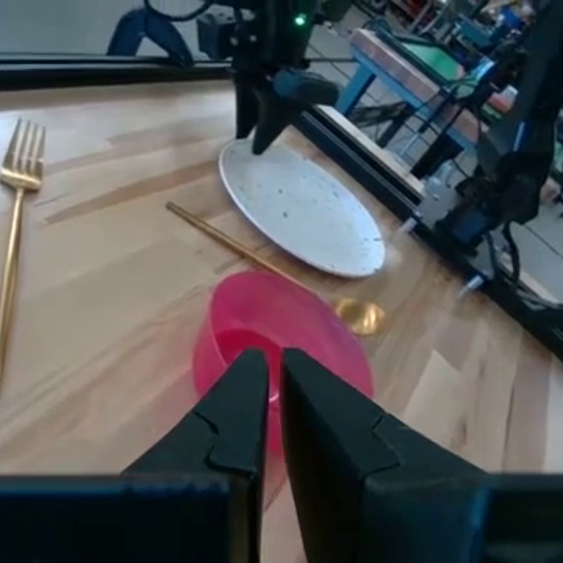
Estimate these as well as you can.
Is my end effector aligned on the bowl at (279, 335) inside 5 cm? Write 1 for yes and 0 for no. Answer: 0
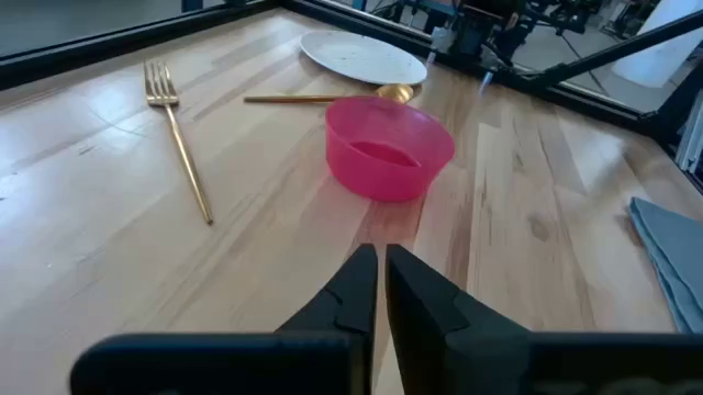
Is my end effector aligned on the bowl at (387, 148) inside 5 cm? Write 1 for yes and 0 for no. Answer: 1
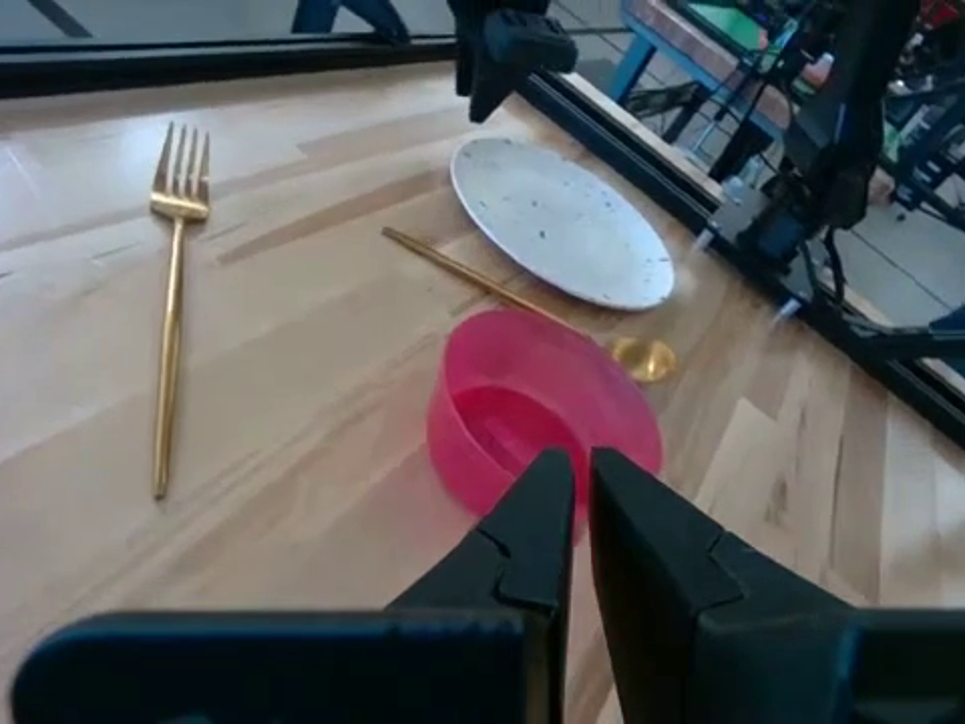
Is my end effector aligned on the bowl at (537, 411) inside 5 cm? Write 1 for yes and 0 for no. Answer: 0
